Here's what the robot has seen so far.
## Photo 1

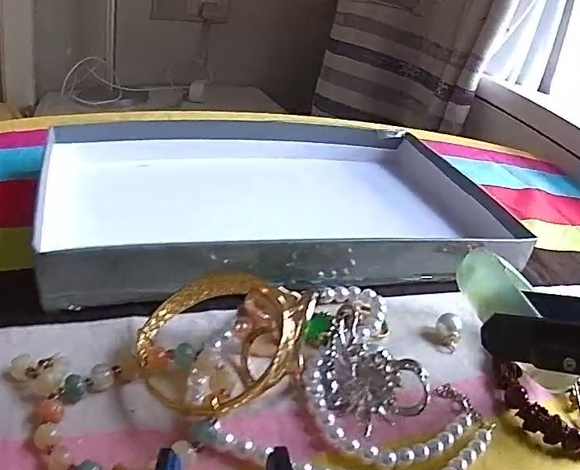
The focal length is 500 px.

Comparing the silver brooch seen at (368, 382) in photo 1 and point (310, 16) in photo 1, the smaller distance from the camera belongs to the silver brooch seen at (368, 382) in photo 1.
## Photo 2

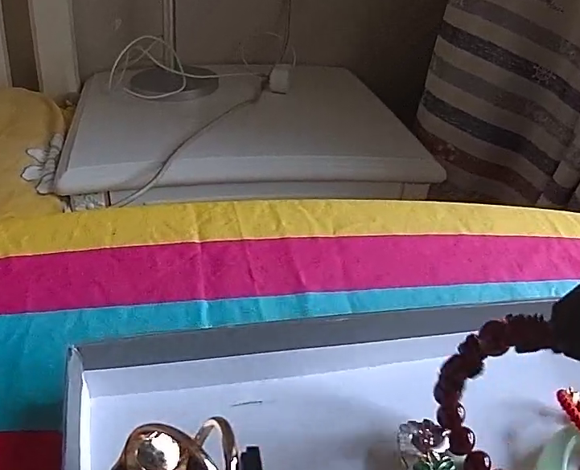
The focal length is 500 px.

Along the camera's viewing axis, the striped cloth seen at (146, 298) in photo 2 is 22.5 centimetres out.
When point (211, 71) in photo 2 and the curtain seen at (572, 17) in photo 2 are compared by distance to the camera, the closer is the curtain seen at (572, 17) in photo 2.
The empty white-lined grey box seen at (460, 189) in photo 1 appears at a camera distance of 36.6 centimetres.
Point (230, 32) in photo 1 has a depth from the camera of 111.8 centimetres.
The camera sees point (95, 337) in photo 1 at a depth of 19.6 centimetres.
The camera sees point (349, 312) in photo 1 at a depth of 22.8 centimetres.
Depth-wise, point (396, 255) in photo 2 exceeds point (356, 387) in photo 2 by 8.1 centimetres.
